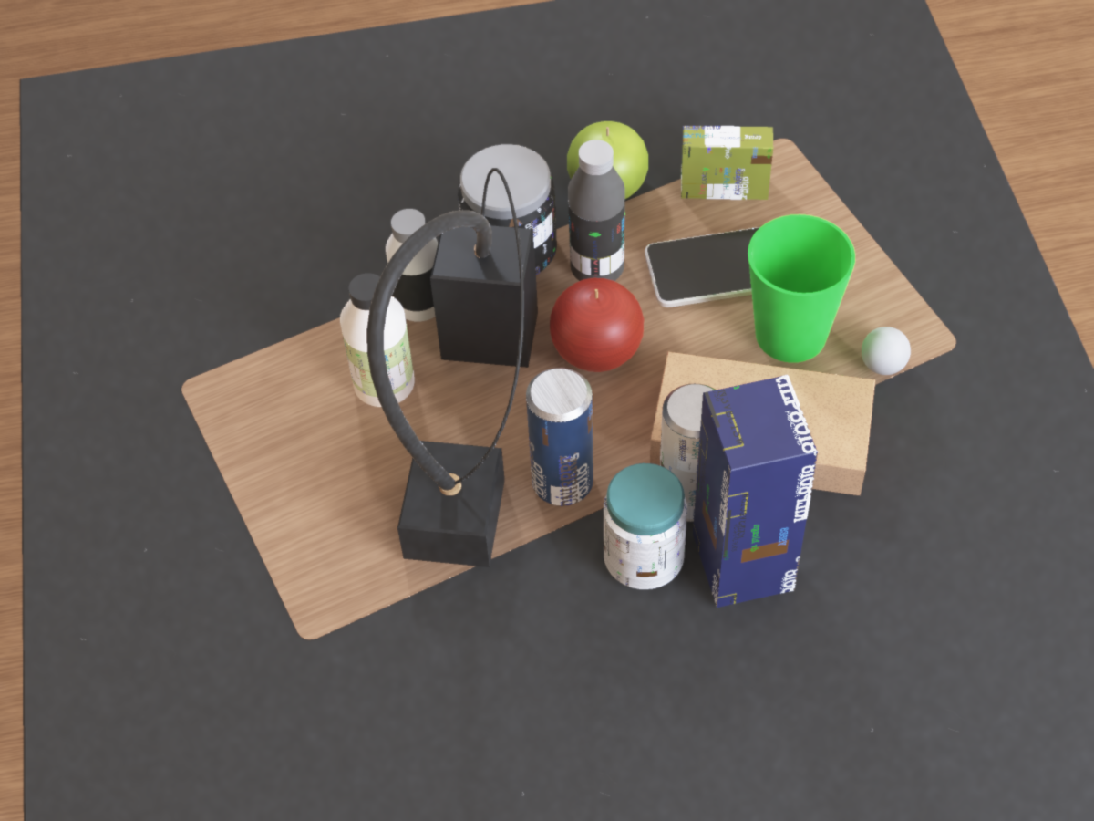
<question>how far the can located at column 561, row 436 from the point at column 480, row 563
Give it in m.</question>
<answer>0.14 m</answer>
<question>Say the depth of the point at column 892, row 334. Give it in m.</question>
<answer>1.52 m</answer>
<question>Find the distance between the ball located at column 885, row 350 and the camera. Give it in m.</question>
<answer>1.52 m</answer>
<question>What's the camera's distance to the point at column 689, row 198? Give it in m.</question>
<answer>1.68 m</answer>
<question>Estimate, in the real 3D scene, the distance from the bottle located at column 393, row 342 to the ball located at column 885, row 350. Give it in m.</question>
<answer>0.43 m</answer>
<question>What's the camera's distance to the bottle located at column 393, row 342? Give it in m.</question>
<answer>1.48 m</answer>
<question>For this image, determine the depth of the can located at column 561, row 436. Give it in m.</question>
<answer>1.39 m</answer>
